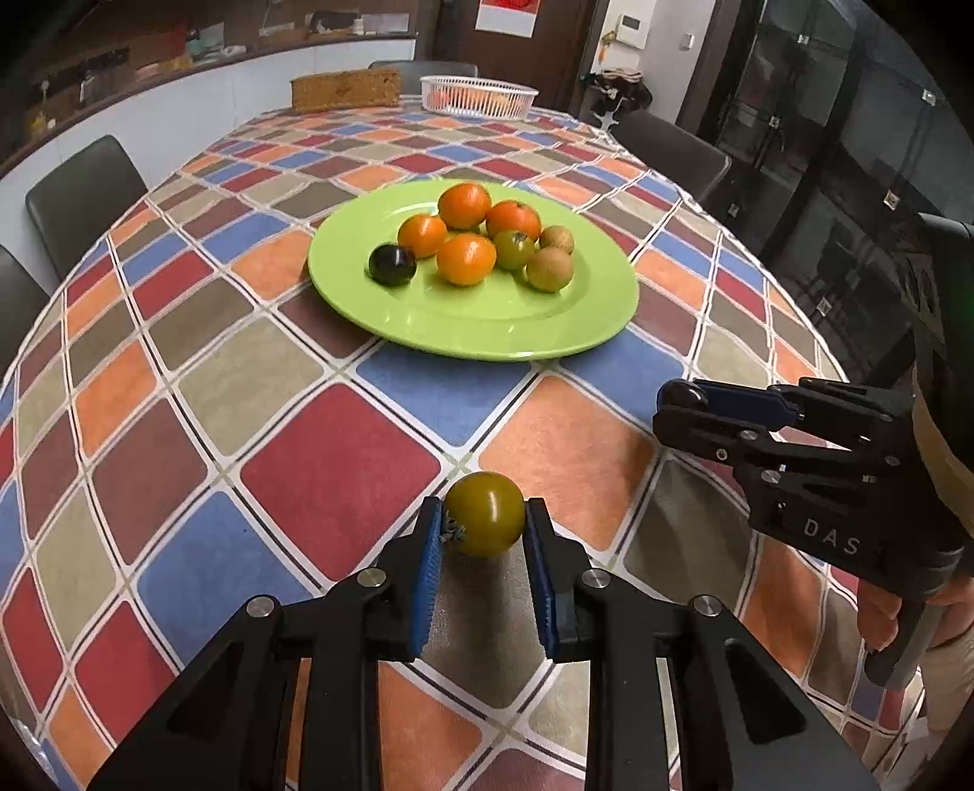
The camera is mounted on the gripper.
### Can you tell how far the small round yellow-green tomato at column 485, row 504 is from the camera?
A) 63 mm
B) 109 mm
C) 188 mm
B

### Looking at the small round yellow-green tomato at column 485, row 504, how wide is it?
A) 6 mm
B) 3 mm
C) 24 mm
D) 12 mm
C

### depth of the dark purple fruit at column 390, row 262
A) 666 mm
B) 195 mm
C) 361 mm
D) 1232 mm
B

